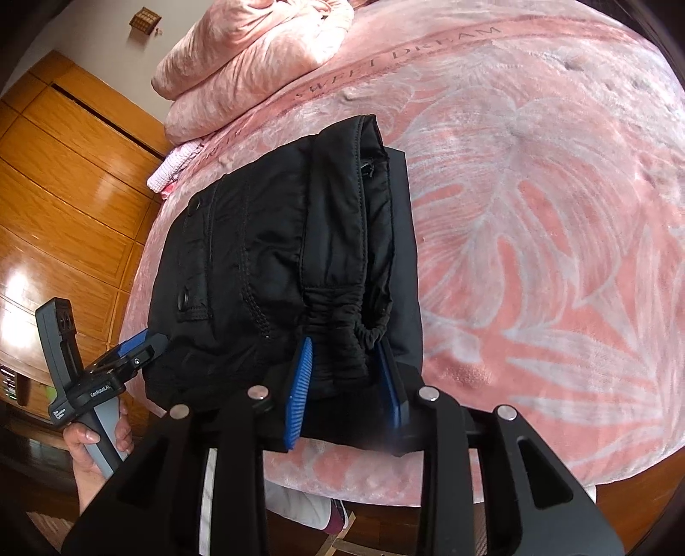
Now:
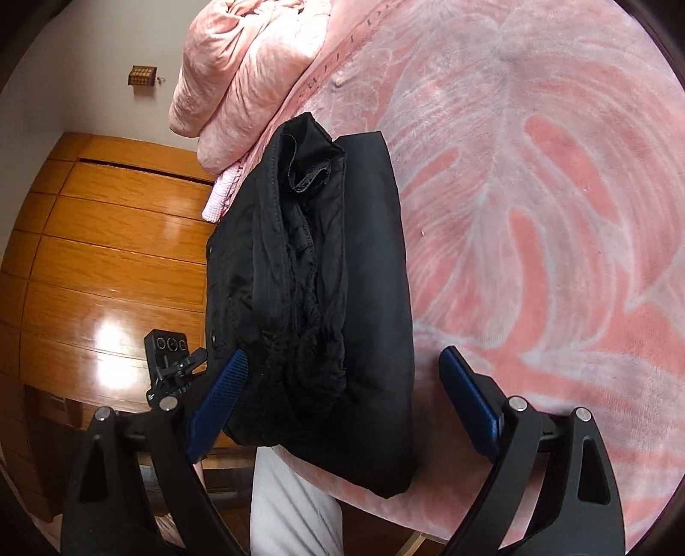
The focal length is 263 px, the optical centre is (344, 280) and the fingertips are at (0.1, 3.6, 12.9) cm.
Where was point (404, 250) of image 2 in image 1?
[416, 247]
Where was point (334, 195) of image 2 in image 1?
[380, 188]
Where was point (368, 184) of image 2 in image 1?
[397, 188]
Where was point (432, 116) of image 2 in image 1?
[444, 155]
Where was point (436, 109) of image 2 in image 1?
[449, 151]
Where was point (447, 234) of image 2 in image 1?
[446, 243]
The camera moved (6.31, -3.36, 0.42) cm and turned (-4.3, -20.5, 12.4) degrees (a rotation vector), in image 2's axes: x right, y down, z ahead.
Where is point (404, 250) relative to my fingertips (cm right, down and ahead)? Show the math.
Match in image 1: (416, 247)
Lens distortion: small
Corrected for the turn = (416, 247) rotated by (4.3, 20.5, -12.4) degrees = (521, 189)
Disparity in x = 521 - 404 = 117 px
Pixels from centre = 521 - 344 = 177 px
Depth = (focal length · move right - pixels from centre · move ahead) / disparity = (263 · 6.31 - 177 · 0.42) / 117 = (1659.53 - 74.34) / 117 = 1585.19 / 117 = 13.5 cm
Right of the camera = (x - centre x) · depth / focal length = (404 - 344) · 13.5 / 263 = 3.1 cm
Down from the camera = (y - centre y) · depth / focal length = (250 - 280) · 13.5 / 263 = -1.5 cm
Offset = (right, down, depth) - fingertips = (3.1, -1.5, 13.5) - (0.1, 3.6, 12.9) = (3.0, -5.1, 0.6) cm
Would closing now pinch that exact spot? no
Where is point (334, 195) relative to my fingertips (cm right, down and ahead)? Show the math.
Match in image 1: (380, 188)
Lens distortion: small
Corrected for the turn = (380, 188) rotated by (4.3, 20.5, -12.4) degrees = (460, 136)
Disparity in x = 460 - 334 = 126 px
Pixels from centre = 460 - 344 = 116 px
Depth = (focal length · move right - pixels from centre · move ahead) / disparity = (263 · 6.31 - 116 · 0.42) / 126 = (1659.53 - 48.72) / 126 = 1610.81 / 126 = 12.8 cm
Right of the camera ≈ -0.5 cm
Down from the camera ≈ -4.3 cm
Offset = (right, down, depth) - fingertips = (-0.5, -4.3, 12.8) - (0.1, 3.6, 12.9) = (-0.6, -7.9, -0.1) cm
Would closing now pinch that exact spot? no
